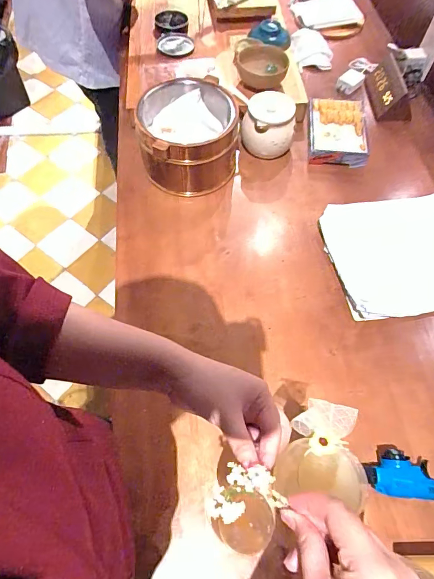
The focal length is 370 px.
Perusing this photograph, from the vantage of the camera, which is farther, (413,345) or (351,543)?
(413,345)

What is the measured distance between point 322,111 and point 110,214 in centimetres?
128.6

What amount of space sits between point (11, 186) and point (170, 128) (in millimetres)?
1503

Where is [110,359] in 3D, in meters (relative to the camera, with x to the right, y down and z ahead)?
(-0.104, 0.069, 0.361)

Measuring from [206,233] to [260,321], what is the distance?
0.208 meters

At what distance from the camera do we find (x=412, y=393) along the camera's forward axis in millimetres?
591

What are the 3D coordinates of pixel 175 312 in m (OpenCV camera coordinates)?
(-0.071, 0.039, 0.637)

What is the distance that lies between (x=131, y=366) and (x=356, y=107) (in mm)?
770

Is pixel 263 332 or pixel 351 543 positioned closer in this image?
pixel 351 543

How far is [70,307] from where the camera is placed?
37.5cm

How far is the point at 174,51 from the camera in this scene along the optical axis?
0.911m

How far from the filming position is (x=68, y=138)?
6.657 feet

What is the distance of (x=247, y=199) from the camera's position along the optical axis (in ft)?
2.480

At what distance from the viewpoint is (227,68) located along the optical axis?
87.8 centimetres

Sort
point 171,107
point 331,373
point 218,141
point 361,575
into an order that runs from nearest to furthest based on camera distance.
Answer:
point 361,575 → point 331,373 → point 218,141 → point 171,107

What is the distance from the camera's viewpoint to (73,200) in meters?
1.890

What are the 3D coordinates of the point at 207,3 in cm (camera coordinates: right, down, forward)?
(-2.3, -71.3, 92.4)

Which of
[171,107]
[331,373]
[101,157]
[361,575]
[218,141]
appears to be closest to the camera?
[361,575]

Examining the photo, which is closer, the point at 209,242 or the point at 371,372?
the point at 371,372

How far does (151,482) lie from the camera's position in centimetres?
50.8

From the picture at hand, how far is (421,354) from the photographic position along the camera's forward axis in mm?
625

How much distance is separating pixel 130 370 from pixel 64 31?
1037 millimetres

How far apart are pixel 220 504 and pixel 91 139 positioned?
2075 mm
